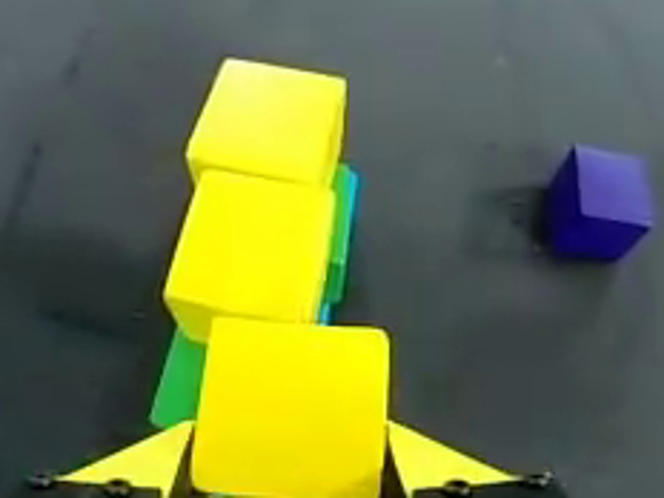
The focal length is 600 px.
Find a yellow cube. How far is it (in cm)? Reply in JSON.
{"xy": [293, 396], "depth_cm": 9.6}
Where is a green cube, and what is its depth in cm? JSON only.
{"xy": [178, 390], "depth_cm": 13.6}
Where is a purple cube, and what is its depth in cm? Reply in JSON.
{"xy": [596, 204], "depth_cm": 19.2}
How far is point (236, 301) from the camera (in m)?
0.12
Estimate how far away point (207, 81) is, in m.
0.26
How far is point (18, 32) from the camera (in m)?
0.28
